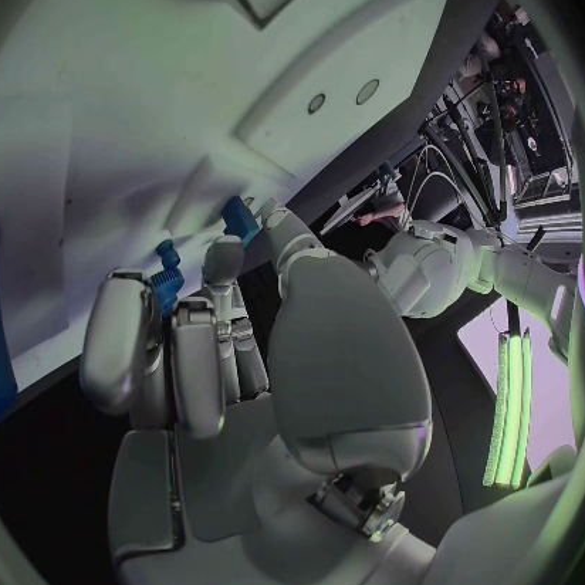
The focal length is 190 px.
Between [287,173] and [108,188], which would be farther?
[287,173]

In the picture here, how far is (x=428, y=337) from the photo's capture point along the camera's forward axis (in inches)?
87.46

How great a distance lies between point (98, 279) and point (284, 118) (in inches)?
5.26

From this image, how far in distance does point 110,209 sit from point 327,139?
156mm

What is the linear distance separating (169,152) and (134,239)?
0.169 feet

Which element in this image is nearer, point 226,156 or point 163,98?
point 163,98

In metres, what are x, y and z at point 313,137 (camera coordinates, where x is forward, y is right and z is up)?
(0.121, 0.017, 0.090)

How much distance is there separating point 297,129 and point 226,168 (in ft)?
0.156

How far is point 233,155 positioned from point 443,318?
9.871 feet

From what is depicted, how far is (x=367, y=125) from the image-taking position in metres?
0.164

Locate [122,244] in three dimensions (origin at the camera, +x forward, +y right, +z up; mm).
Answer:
(80, -95, 21)

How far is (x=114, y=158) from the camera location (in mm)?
42

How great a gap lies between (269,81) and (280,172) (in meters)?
0.081

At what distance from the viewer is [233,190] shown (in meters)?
0.115

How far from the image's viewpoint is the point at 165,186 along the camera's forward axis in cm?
7.5

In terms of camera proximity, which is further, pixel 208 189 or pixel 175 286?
pixel 175 286

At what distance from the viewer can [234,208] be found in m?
0.119

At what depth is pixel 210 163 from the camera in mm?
83

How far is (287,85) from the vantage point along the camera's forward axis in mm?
68

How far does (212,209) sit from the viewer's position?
4.49 inches

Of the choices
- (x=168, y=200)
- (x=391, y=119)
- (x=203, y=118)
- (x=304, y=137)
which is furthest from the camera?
(x=391, y=119)

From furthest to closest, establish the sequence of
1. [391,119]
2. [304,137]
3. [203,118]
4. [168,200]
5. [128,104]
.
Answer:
[391,119], [304,137], [168,200], [203,118], [128,104]

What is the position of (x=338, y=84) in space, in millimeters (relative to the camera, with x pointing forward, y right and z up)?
(81, 28, 92)
